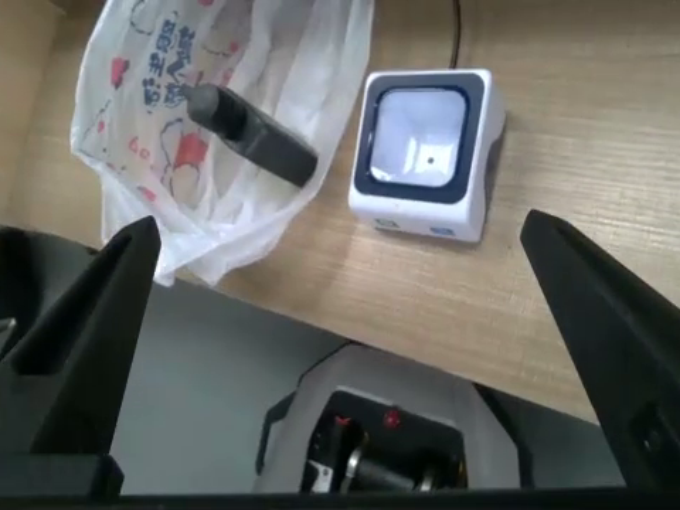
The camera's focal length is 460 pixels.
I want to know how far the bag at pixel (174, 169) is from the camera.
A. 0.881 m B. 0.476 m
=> B
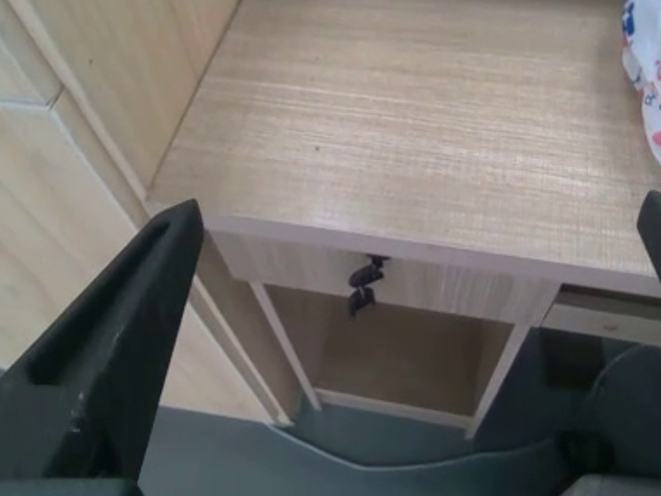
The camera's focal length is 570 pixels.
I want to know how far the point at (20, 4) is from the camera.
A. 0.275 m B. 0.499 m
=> A
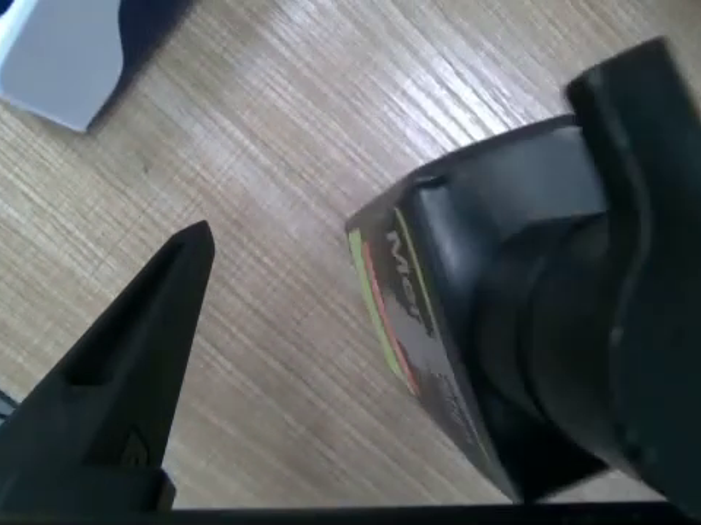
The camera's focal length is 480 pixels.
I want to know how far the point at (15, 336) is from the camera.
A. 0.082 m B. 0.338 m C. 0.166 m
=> C
